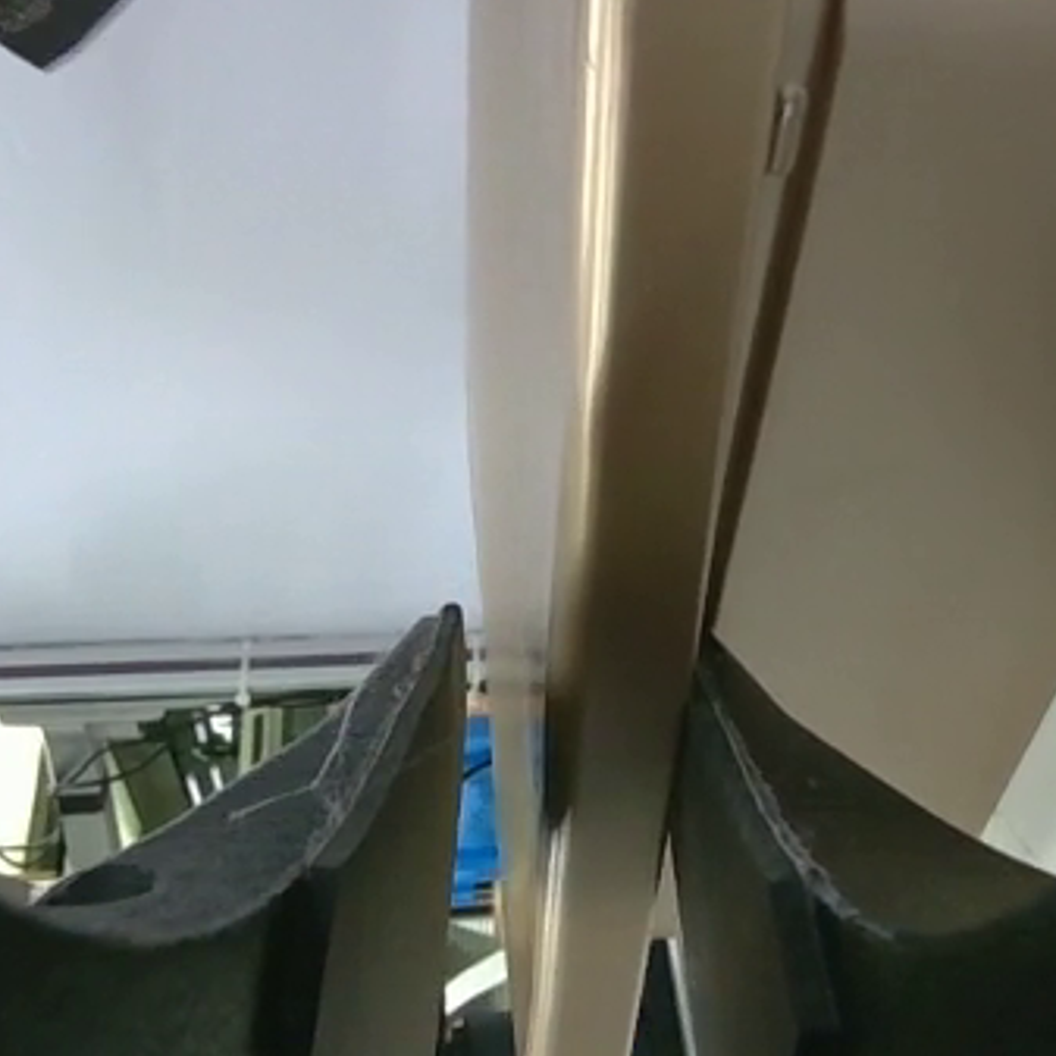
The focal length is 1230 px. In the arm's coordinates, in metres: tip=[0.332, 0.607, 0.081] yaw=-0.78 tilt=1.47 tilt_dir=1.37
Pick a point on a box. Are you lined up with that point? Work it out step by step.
Box: at (1054, 186)
Spot straight below the gripper: (861, 636)
Gap right in the image: about 0.047 m
Gap up in the image: about 0.044 m
Image right, in the arm's axes = (cos(yaw), sin(yaw)) = (cos(-0.78), sin(-0.78)) = (0.711, -0.703)
Image up, in the arm's axes = (-sin(yaw), cos(yaw)) = (0.703, 0.711)
Move = gap right * image right + gap up * image up = 0.047 * (0.711, -0.703) + 0.044 * (0.703, 0.711) = (0.064, -0.002) m
Target = tip + move = (0.332, 0.607) + (0.064, -0.002) = (0.396, 0.605) m
Length of the move = sqrt(0.064^2 + (-0.002)^2) = 0.064 m
Lined up (within 0.02 m)? 0.064 >= 0.02, so no
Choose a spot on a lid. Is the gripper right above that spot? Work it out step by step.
Lid: at (631, 343)
Spot straight below the gripper: (861, 636)
Gap right in the image: about 0.055 m, after correcting for the viewing angle (in raw pixels, the point is left of the landing spot)
Gap up in the image: about 0.024 m
Image right, in the arm's axes = (cos(yaw), sin(yaw)) = (cos(-0.78), sin(-0.78)) = (0.711, -0.703)
Image up, in the arm's axes = (-sin(yaw), cos(yaw)) = (0.703, 0.711)
Move = gap right * image right + gap up * image up = 0.055 * (0.711, -0.703) + 0.024 * (0.703, 0.711) = (0.056, -0.022) m
Target = tip + move = (0.332, 0.607) + (0.056, -0.022) = (0.388, 0.585) m
Length of the move = sqrt(0.056^2 + (-0.022)^2) = 0.060 m
Lined up (within 0.02 m)? 0.060 >= 0.02, so no
